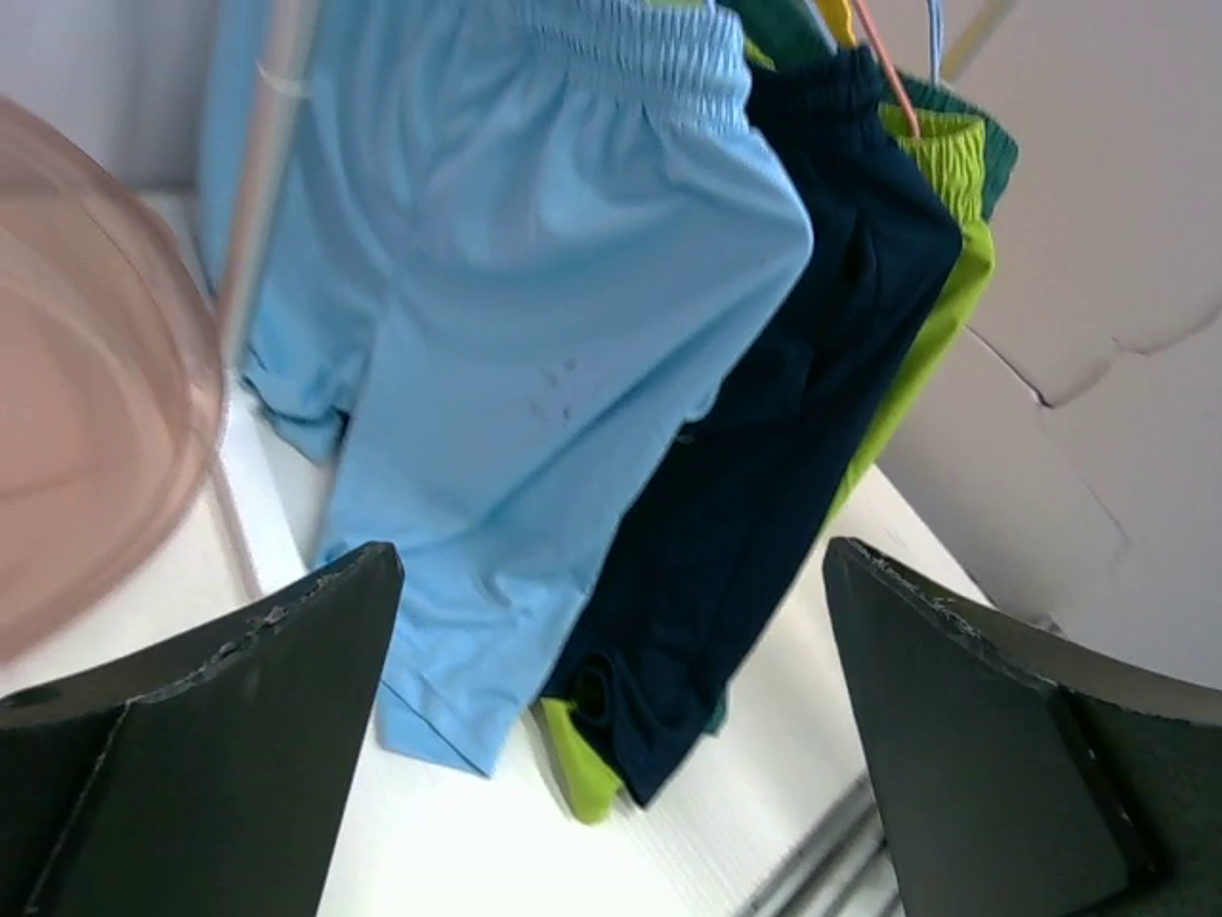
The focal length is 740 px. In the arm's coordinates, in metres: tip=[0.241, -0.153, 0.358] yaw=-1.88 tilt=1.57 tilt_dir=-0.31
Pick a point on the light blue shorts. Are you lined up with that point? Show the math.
Light blue shorts: pixel (541, 230)
Where the gripper would land if lowered straight down: (330, 869)
Gap right in the image ≈ 0.011 m
Gap up in the image ≈ 0.261 m
Image right, in the arm's axes = (cos(yaw), sin(yaw)) = (cos(-1.88), sin(-1.88)) = (-0.304, -0.953)
Image up, in the arm's axes = (-sin(yaw), cos(yaw)) = (0.953, -0.304)
Move = gap right × image right + gap up × image up = 0.011 × (-0.304, -0.953) + 0.261 × (0.953, -0.304) = (0.245, -0.090) m
Goal = tip + move = (0.241, -0.153) + (0.245, -0.090) = (0.486, -0.243) m
Length of the move = √(0.245² + (-0.090)²) = 0.261 m
Lined up (within 0.02 m)? 0.261 ≥ 0.02, so no
